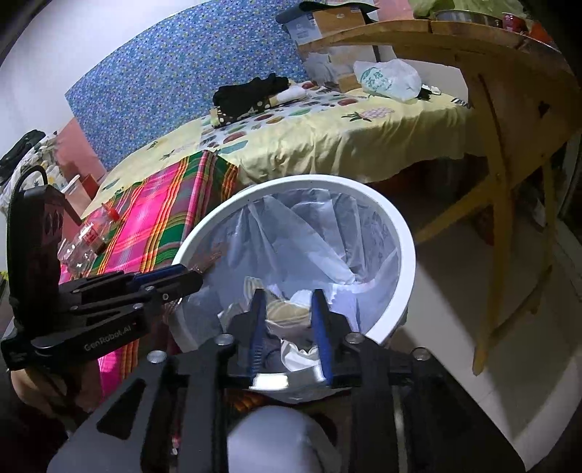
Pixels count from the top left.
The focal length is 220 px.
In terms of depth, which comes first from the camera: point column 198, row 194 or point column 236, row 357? Point column 236, row 357, it seems.
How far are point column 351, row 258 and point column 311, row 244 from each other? Looks like 6.3cm.
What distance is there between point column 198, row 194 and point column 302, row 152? That's roughly 33.7cm.
